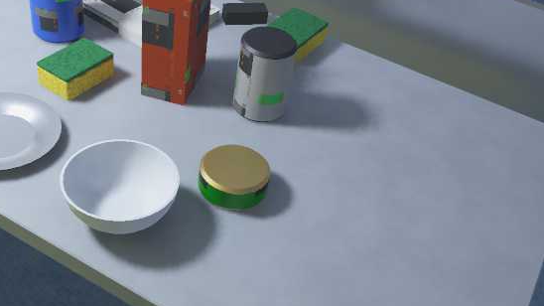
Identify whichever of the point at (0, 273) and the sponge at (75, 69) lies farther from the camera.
The point at (0, 273).
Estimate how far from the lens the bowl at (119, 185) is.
About 78.6 centimetres.
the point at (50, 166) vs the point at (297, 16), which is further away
The point at (297, 16).
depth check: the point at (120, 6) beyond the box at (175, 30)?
Yes.
